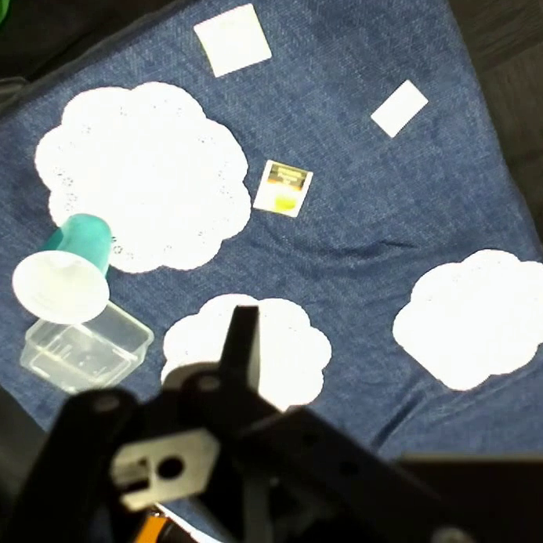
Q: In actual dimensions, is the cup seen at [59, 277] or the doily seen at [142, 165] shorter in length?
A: the cup
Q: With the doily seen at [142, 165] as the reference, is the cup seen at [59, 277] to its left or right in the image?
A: left
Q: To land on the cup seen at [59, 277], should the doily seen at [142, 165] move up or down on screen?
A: down
